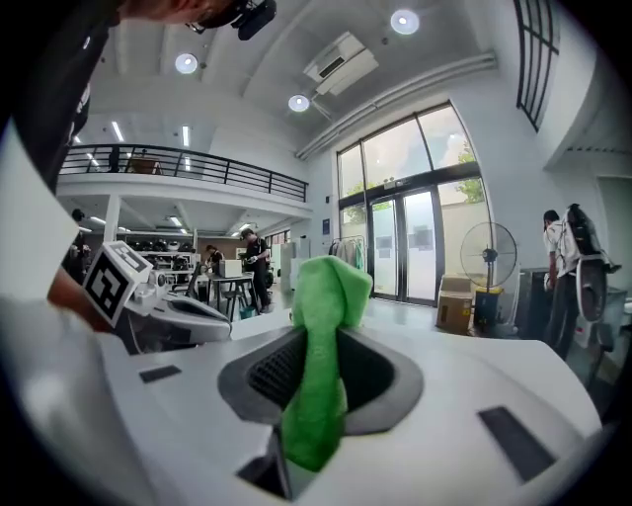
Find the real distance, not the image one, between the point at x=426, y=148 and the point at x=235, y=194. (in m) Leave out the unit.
4.63

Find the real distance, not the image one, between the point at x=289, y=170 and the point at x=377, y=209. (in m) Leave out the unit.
3.28

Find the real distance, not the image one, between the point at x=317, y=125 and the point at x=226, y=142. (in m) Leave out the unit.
3.15

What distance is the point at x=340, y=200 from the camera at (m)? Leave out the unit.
4.34

